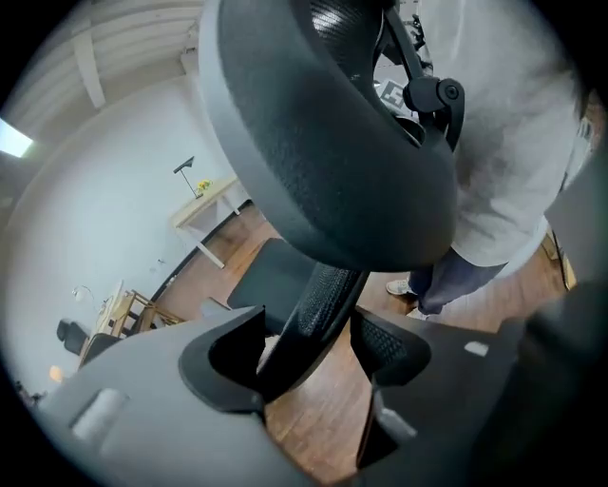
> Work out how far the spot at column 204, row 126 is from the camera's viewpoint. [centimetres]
161.9 centimetres
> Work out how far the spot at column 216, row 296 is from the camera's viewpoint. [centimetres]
134.7 centimetres
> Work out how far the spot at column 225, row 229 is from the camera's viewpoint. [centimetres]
224.8 centimetres
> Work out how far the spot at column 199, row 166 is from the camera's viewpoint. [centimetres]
179.5 centimetres
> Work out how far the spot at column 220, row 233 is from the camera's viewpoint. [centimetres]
221.3 centimetres
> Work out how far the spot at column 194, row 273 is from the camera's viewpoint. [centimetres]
172.5 centimetres
